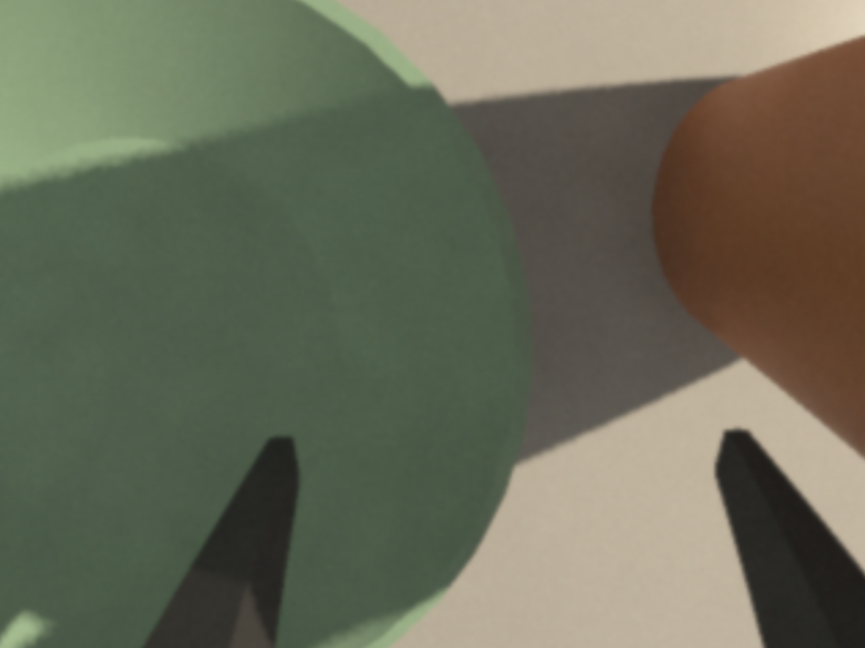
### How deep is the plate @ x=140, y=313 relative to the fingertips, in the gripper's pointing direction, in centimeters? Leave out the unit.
1.7

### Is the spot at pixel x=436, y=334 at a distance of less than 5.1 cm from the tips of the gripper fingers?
Yes.

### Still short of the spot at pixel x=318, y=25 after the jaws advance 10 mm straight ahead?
Yes.

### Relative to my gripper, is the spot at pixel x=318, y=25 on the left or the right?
left

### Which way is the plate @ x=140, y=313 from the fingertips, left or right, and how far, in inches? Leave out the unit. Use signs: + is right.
-2.7

